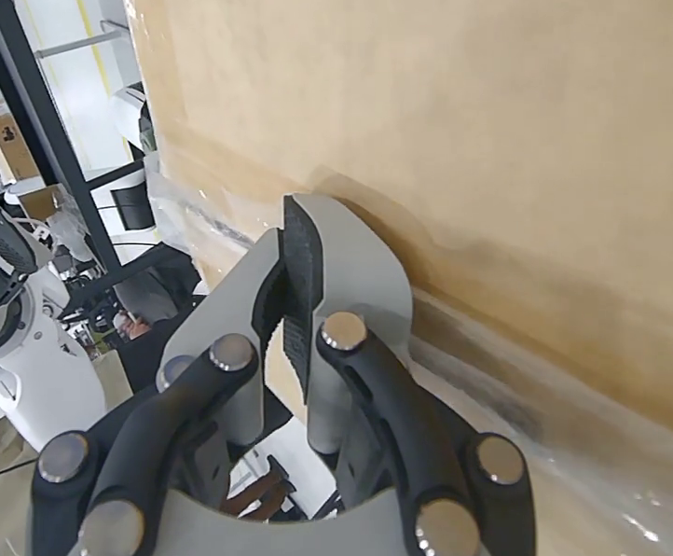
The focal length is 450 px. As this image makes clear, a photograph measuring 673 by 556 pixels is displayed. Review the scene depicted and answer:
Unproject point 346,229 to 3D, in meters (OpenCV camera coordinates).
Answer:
(0.002, -0.010, 0.101)

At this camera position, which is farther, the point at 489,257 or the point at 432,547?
the point at 489,257

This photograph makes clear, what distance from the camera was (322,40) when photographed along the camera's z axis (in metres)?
0.087

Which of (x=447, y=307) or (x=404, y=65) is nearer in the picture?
(x=404, y=65)

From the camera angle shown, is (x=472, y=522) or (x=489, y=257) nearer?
(x=472, y=522)

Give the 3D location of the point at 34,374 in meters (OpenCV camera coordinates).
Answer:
(-0.249, 0.083, 0.369)

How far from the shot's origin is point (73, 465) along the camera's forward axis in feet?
0.228

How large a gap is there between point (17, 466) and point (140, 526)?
2.808 feet

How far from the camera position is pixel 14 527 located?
685mm

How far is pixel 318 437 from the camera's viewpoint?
3.78 inches

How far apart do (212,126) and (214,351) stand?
0.081 m

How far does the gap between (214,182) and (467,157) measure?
10.1 cm

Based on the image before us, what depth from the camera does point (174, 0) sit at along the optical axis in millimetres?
116

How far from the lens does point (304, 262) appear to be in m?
0.104

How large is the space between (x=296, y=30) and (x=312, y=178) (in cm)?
3.7

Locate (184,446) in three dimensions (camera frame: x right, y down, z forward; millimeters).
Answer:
(-24, 27, 75)

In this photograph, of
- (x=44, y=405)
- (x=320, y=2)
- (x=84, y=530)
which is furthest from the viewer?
(x=44, y=405)

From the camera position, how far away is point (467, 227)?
3.38 inches

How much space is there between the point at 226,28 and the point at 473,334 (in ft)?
0.310

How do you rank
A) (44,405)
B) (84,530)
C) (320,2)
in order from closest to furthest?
1. (84,530)
2. (320,2)
3. (44,405)

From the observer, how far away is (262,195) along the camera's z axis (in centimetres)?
13.6

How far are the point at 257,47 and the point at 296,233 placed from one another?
0.154 ft

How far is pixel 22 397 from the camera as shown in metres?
0.369
